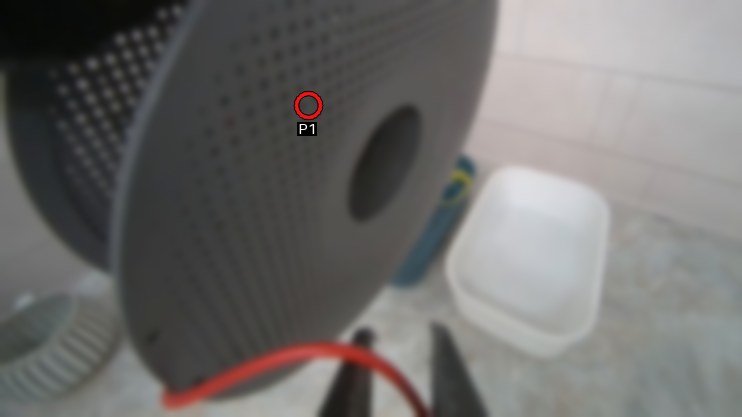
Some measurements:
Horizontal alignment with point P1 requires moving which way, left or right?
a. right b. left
b.
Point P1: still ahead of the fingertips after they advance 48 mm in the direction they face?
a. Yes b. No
b.
